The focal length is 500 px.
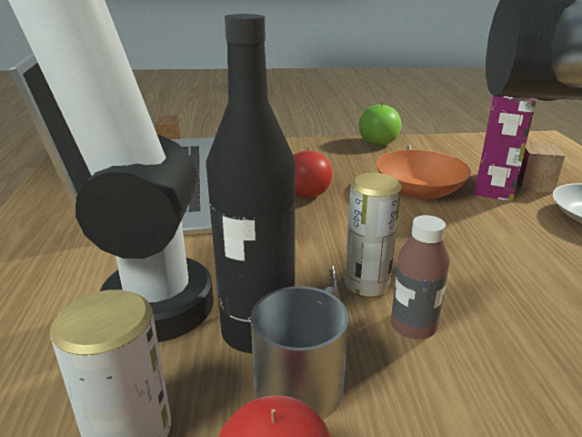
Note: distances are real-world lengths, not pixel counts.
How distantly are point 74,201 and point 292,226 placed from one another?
329 mm

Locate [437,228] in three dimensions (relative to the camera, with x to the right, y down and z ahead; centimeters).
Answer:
(13.6, 1.0, 45.1)

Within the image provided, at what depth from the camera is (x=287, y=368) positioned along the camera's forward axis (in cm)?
38.1

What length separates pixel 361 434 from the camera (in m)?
0.402

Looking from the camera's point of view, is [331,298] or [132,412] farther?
[331,298]

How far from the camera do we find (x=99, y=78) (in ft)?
1.309

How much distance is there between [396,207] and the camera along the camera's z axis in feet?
1.673

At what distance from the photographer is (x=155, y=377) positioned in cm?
36.5

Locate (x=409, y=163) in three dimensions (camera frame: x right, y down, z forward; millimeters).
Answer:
(206, -95, 847)

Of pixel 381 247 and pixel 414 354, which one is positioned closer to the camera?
pixel 414 354

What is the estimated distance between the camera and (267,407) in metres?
0.335

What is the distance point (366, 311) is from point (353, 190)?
0.135m

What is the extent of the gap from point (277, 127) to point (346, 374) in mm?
234

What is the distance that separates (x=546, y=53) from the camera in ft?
1.333

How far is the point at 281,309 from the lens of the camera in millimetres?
444

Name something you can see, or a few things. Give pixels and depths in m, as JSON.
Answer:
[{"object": "can", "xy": [371, 233], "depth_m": 0.514}, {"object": "box", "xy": [504, 147], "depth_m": 0.736}, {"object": "bowl", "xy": [424, 172], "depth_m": 0.840}]

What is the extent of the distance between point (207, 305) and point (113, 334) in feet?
0.637

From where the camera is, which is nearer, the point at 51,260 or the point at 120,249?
the point at 120,249
